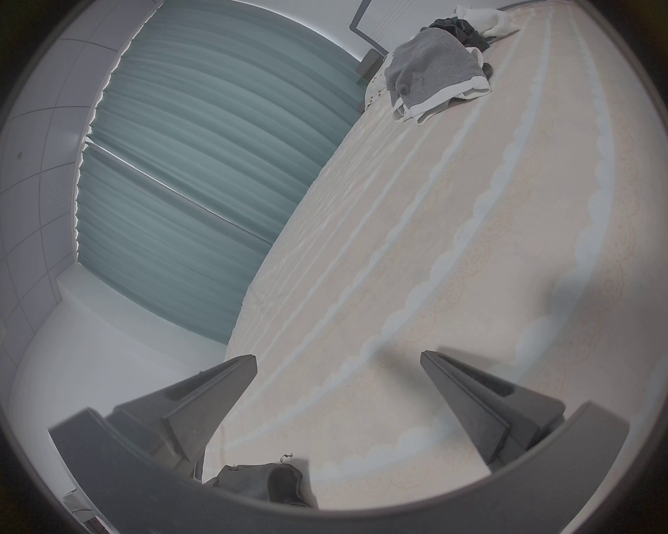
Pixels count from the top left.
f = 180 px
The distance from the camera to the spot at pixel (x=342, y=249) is 26.7 cm.
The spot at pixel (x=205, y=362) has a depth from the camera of 172.8 cm.
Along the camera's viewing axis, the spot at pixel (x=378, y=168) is 30.0 cm out.
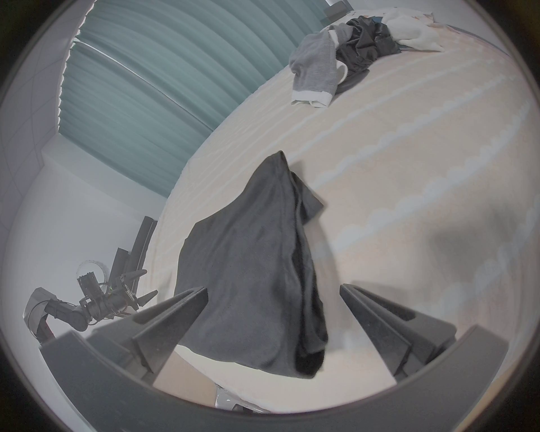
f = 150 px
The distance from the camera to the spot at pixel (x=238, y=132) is 51.1 cm.
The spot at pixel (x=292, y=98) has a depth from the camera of 29.6 cm.
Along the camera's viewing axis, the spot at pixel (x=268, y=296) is 12.2 cm out.
